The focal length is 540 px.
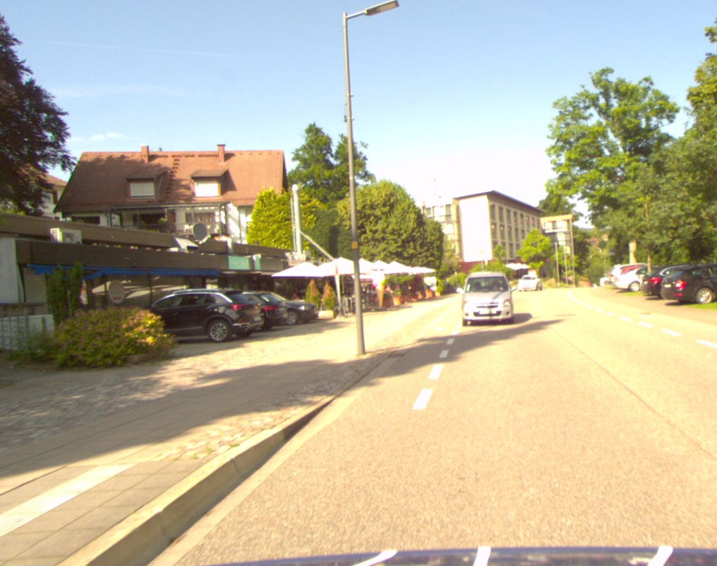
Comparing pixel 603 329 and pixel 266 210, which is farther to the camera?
pixel 266 210

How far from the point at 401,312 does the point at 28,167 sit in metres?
42.4

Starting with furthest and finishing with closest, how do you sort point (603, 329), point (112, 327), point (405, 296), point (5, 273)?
1. point (405, 296)
2. point (5, 273)
3. point (603, 329)
4. point (112, 327)

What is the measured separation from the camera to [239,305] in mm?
16644

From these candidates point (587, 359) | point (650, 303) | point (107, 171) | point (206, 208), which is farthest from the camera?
point (107, 171)

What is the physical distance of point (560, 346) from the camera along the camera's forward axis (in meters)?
11.0

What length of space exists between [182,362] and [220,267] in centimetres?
1323

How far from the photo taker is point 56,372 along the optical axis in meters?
11.8

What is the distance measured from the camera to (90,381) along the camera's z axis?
1121cm

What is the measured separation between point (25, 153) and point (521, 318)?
41.7 metres

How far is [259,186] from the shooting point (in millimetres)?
54686

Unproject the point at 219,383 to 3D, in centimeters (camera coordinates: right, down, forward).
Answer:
(-219, 172, 995)

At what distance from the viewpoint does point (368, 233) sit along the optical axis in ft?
155

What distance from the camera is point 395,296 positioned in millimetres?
33765

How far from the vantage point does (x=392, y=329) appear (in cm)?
1809

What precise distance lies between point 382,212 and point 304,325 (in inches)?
988

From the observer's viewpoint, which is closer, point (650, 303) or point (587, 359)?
point (587, 359)

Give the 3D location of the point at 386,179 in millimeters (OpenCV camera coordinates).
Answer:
(3085, -9494, 50110)

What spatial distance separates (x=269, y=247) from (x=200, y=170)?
20770mm

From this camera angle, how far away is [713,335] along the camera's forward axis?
10.9 m

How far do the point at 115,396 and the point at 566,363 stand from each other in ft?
24.0

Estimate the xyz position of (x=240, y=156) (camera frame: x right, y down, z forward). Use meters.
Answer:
(-10.94, -12.81, 58.56)

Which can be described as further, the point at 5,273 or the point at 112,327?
the point at 5,273
